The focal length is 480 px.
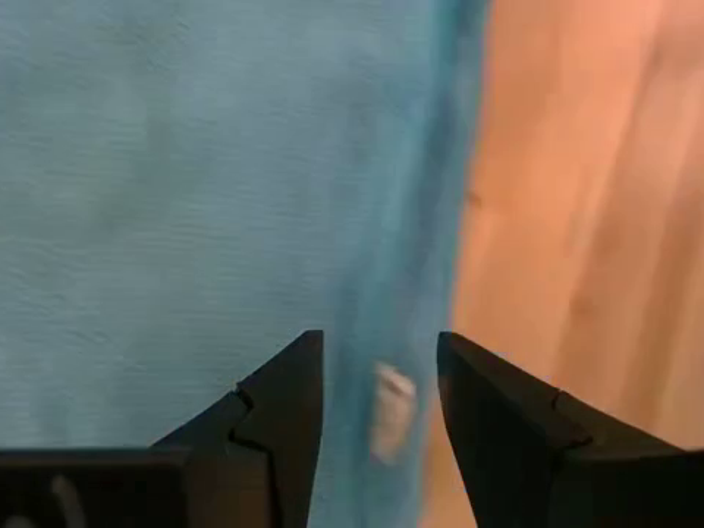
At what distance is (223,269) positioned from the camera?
116 millimetres

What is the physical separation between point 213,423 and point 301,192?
73mm

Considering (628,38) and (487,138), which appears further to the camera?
(628,38)

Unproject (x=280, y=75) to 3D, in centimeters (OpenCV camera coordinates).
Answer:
(-1.8, -4.8, 12.0)

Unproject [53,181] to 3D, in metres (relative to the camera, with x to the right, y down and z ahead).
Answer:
(-0.063, -0.017, 0.097)

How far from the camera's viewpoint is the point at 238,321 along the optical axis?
11.8cm

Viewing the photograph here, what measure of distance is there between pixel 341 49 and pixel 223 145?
4.3 cm

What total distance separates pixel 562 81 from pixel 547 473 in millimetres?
150

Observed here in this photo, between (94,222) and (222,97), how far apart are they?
41 mm

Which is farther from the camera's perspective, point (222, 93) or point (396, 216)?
point (396, 216)

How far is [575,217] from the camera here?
177 mm

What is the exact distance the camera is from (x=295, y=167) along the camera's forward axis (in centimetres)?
12.3

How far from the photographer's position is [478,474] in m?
0.08

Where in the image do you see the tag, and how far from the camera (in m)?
[392, 414], 0.142 m

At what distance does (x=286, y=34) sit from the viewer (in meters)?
0.12

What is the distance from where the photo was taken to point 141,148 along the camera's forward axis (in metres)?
0.10

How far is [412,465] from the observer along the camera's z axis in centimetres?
14.7

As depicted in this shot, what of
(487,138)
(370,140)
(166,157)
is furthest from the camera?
(487,138)
